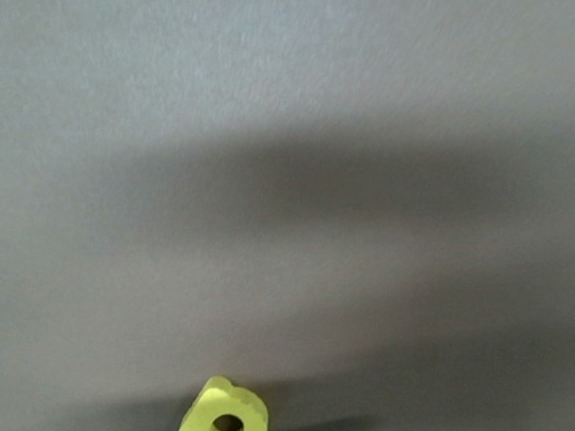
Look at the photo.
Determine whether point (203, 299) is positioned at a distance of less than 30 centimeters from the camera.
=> yep
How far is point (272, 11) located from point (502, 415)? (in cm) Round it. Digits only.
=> 14
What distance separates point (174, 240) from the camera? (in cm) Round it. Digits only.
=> 16
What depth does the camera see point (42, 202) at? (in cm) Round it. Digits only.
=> 16
